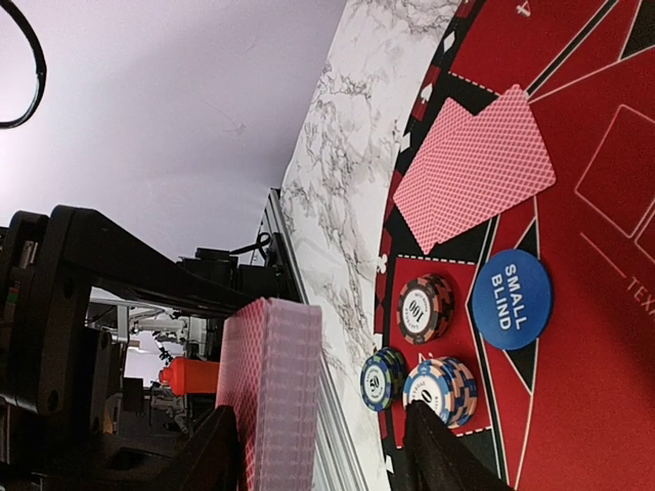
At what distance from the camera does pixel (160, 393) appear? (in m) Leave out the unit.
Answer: 2.986
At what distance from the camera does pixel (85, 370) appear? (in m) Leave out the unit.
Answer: 0.120
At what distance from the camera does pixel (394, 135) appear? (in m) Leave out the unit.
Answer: 0.277
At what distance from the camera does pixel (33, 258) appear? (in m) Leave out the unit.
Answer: 0.094
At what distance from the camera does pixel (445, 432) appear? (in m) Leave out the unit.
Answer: 0.073
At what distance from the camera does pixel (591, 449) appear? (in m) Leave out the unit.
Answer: 0.096
